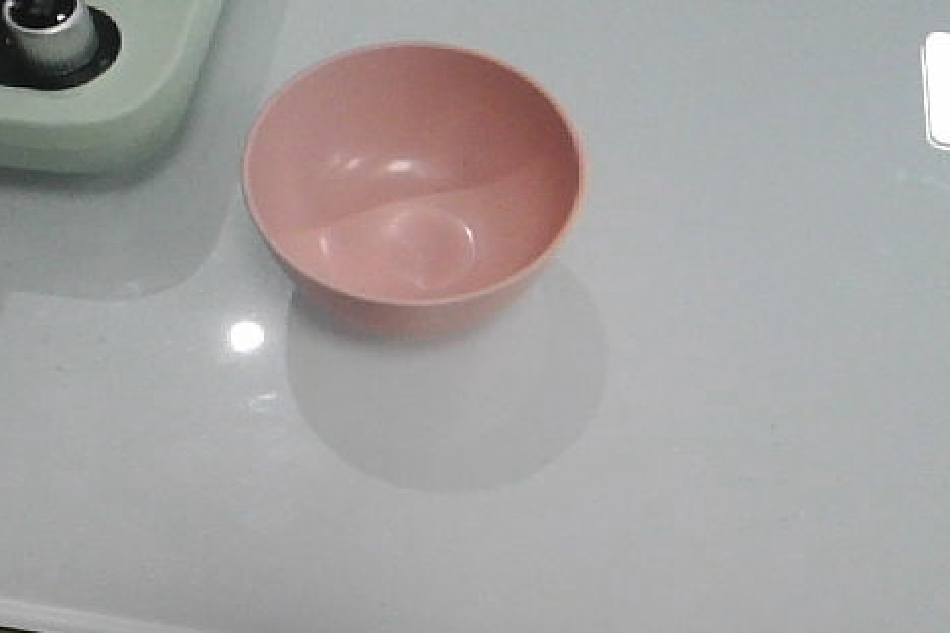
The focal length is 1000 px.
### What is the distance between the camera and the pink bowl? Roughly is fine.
Approximately 446 mm.

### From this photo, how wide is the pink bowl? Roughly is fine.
It measures about 132 mm.

